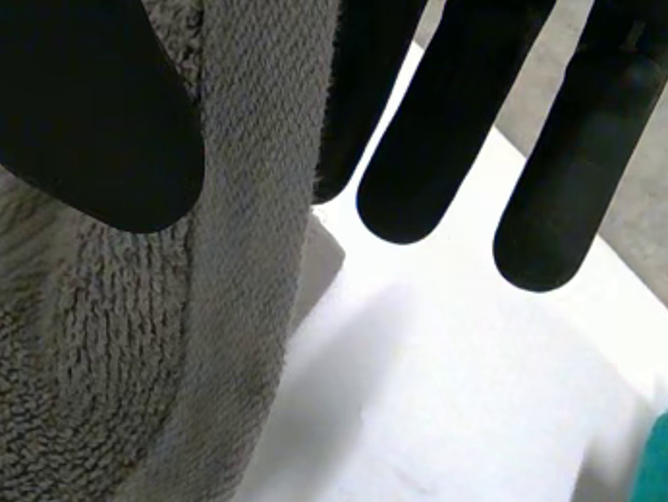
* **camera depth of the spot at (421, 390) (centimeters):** 26.0
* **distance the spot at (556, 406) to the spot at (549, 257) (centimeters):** 21.8
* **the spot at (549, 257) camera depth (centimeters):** 11.9
